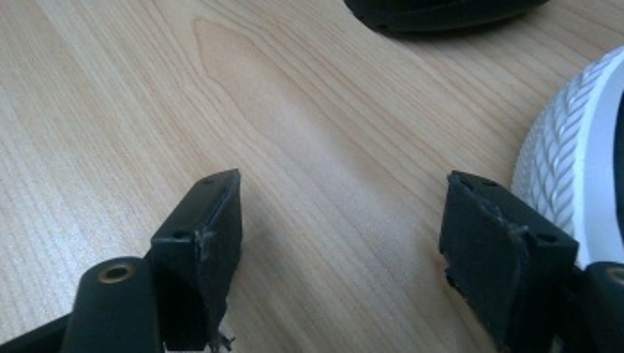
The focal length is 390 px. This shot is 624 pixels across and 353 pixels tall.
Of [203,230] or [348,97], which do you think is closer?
[203,230]

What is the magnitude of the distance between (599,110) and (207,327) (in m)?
0.093

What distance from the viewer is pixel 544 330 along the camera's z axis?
6.5 centimetres

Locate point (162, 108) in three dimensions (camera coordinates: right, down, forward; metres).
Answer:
(-0.052, -0.023, 0.134)

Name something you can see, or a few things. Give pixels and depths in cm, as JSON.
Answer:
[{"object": "white rubber-toed canvas sneaker", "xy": [614, 138], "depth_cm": 8.1}]

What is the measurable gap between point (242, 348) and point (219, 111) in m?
0.076

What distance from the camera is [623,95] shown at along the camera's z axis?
8.5 cm

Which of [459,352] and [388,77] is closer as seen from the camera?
[459,352]

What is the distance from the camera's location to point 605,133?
83 mm

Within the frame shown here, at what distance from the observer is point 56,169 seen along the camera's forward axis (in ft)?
0.396

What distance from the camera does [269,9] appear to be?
0.161 meters

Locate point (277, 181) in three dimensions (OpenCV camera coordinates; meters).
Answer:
(-0.011, 0.002, 0.119)

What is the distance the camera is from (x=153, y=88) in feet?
0.453

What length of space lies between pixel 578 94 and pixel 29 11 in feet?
0.647

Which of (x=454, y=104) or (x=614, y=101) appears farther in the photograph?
(x=454, y=104)

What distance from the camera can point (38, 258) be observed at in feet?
0.348

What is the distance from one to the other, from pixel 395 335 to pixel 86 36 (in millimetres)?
155

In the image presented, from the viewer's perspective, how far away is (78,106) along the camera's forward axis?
0.134m
